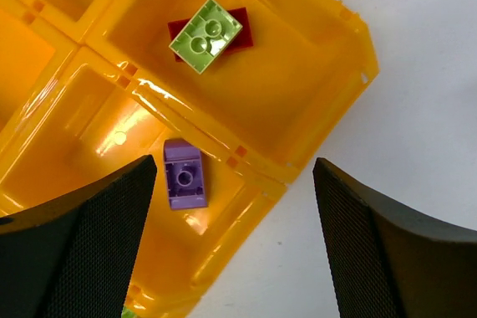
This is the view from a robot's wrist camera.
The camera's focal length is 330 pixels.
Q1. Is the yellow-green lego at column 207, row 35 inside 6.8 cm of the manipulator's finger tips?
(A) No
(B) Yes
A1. A

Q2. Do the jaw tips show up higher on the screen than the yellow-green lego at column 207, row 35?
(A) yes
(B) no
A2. B

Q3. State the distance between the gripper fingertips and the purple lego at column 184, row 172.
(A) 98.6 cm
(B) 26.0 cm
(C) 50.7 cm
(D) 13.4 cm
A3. D

